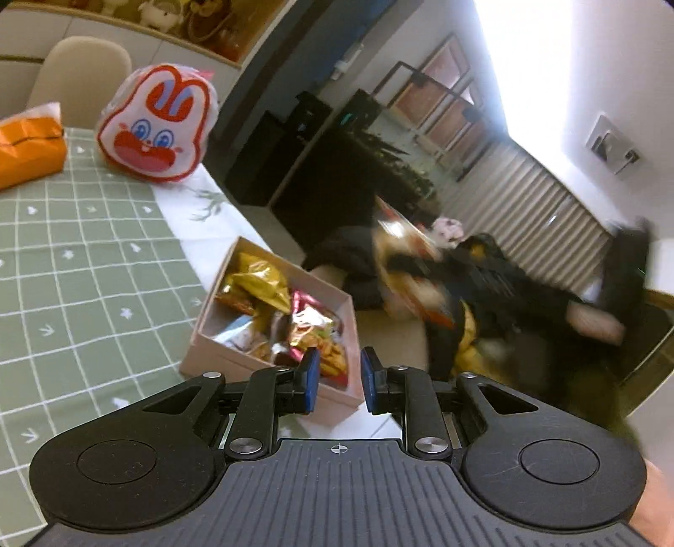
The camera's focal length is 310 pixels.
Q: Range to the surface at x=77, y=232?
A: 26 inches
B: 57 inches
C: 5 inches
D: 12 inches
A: D
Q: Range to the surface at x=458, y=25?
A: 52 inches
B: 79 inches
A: B
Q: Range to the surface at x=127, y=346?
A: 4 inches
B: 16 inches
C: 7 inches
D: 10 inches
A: D
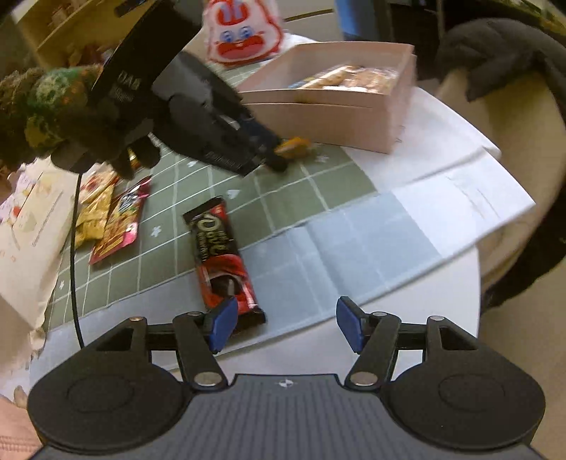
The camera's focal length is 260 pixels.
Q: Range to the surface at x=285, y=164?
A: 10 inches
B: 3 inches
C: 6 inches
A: A
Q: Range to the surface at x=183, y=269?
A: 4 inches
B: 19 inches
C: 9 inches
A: C
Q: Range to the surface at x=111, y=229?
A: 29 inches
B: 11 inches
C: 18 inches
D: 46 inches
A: B
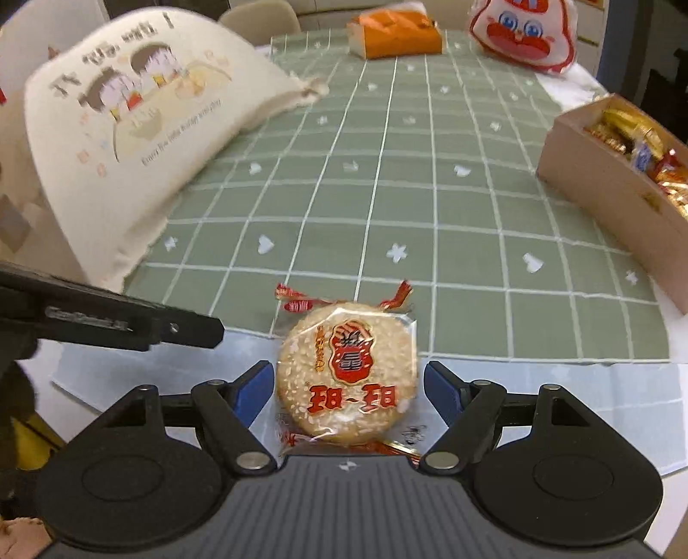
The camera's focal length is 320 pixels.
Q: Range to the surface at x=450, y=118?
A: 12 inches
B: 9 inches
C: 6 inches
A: A
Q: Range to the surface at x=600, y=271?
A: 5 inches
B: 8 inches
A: B
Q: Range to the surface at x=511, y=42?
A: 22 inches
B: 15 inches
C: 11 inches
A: B
